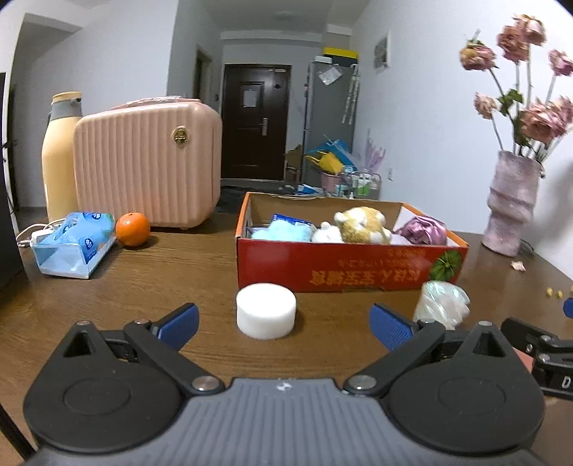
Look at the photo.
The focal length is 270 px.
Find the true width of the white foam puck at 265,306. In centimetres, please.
It measures about 5.6 centimetres.
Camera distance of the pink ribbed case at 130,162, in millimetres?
Roughly 415 millimetres from the viewpoint.
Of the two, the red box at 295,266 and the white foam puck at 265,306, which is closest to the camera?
It's the white foam puck.
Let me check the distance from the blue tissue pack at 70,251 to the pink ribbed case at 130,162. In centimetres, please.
I get 20.5 centimetres.
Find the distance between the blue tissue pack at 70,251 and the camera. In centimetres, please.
28.2 centimetres from the camera.
